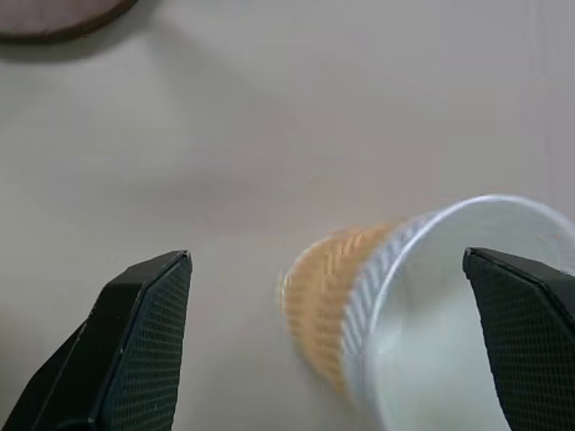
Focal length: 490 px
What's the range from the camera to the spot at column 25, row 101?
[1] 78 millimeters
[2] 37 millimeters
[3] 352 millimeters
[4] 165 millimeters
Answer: [4]
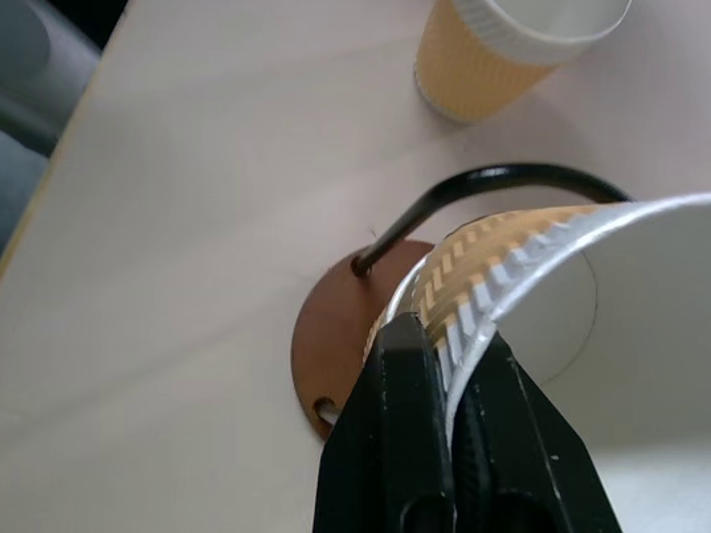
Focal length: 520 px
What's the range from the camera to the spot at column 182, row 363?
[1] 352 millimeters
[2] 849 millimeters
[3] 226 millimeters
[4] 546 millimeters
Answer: [3]
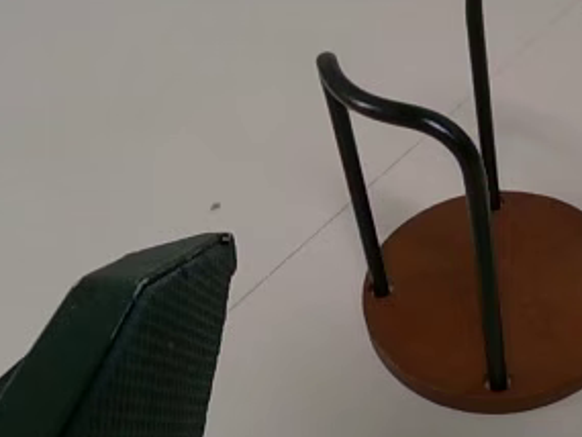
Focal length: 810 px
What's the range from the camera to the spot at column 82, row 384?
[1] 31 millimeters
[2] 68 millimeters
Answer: [2]
